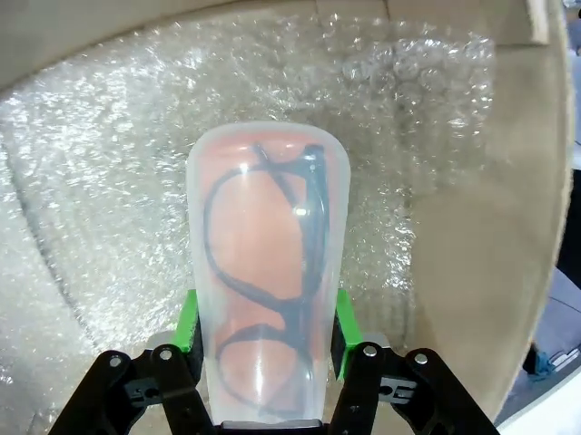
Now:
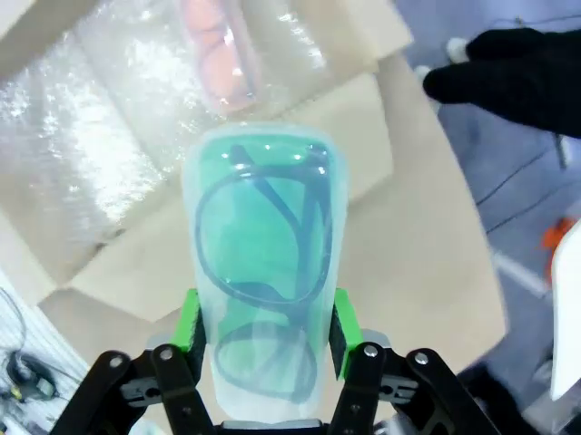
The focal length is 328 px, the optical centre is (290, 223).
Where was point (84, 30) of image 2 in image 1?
[0, 116]
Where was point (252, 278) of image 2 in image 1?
moved
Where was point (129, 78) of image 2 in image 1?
[76, 256]
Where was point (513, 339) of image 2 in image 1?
hidden
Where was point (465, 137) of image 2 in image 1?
hidden
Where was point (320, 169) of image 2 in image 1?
moved
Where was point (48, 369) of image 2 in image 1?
out of view
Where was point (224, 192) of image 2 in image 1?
moved
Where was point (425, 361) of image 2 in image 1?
on the gripper
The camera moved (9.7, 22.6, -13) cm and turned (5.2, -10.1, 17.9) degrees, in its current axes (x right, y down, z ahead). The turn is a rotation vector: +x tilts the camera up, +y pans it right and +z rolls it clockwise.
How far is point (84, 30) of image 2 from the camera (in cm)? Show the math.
Same point in image 1: (0, 116)
Lens distortion: too large to triangulate
Depth by eye ≈ 27.8 cm
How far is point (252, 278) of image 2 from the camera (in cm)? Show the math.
Same point in image 1: it moved, so can't triangulate
Depth by eye ≈ 11.9 cm
